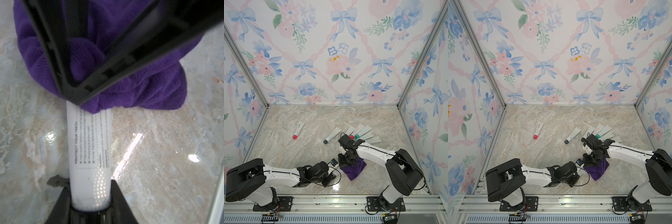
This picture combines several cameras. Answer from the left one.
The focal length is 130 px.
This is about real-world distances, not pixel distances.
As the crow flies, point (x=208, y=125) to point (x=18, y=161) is 0.19 metres.
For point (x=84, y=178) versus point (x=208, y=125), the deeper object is point (x=208, y=125).
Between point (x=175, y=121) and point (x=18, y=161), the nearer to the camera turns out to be point (x=18, y=161).
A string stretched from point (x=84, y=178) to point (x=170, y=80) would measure 0.09 metres.
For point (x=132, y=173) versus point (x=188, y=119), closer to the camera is point (x=132, y=173).
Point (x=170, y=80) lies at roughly 0.11 metres from the camera.
